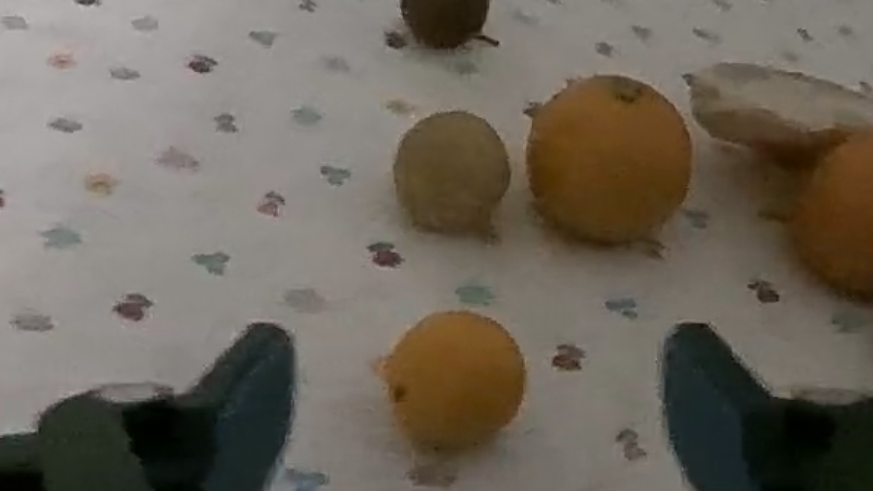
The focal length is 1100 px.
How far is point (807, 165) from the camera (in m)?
0.273
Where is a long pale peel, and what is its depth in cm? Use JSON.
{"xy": [804, 103], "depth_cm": 26.2}
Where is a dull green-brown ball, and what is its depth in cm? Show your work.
Pixel: (450, 172)
Edge pixels: (449, 235), (454, 112)
Apparent span = √((454 - 449)² + (235 - 112)²) = 123 px
True span ≈ 2.7 cm
Distance from the camera = focal length · true span / apparent span = 1100 · 2.7 / 123 = 24.1 cm
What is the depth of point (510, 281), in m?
0.234
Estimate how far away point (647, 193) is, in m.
0.239
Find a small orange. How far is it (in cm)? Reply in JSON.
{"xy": [456, 378], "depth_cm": 18.7}
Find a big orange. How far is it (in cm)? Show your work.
Pixel: (612, 159)
Edge pixels: (609, 77), (609, 246)
Apparent span = 246 - 77 = 169 px
True span ≈ 3.8 cm
Distance from the camera = focal length · true span / apparent span = 1100 · 3.8 / 169 = 24.7 cm
